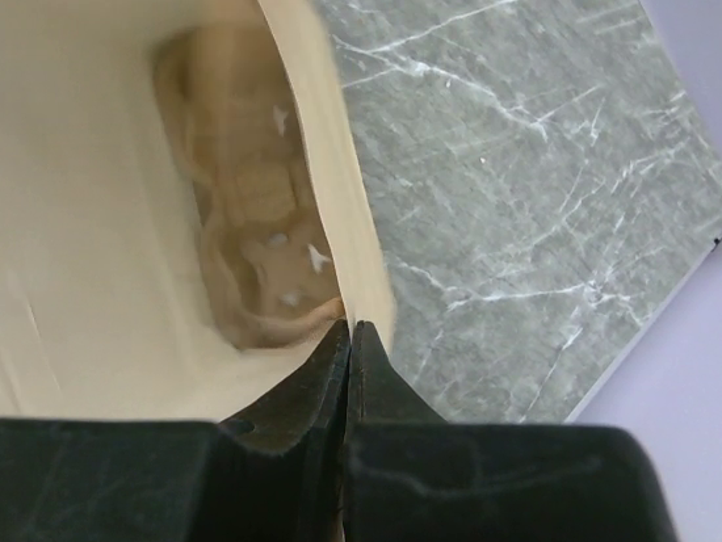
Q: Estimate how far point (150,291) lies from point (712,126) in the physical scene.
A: Around 0.633 m
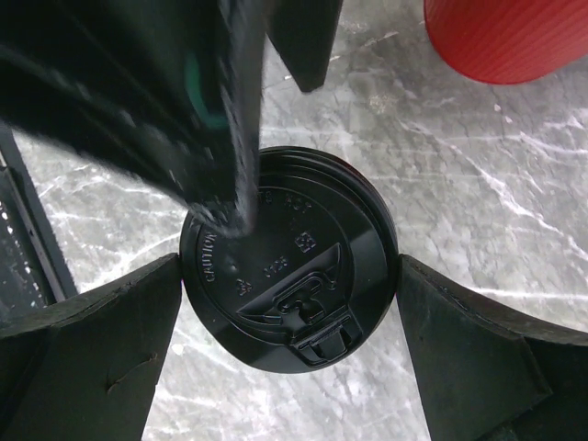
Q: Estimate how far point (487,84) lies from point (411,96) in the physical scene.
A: Around 0.048 m
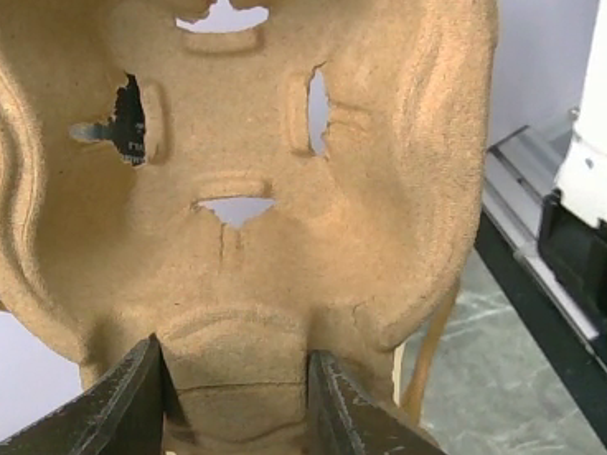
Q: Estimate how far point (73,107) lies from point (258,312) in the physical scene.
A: Around 0.057 m
